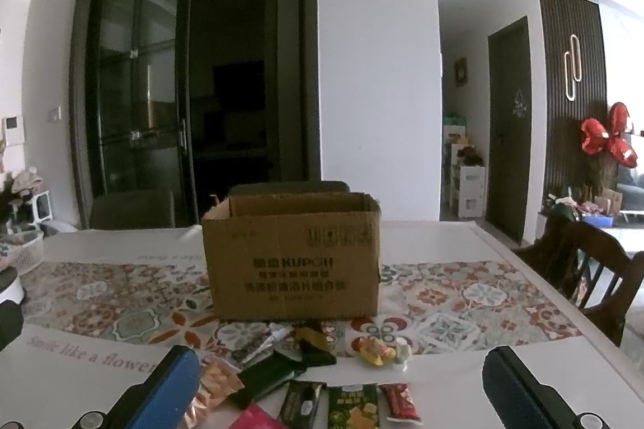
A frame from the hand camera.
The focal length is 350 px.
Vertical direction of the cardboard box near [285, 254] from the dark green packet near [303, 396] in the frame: up
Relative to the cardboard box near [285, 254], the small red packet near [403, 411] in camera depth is closer.
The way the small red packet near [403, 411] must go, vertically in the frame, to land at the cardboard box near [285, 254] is up.
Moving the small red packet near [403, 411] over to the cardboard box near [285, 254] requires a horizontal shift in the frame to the left.
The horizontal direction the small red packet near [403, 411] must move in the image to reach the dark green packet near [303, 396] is left.
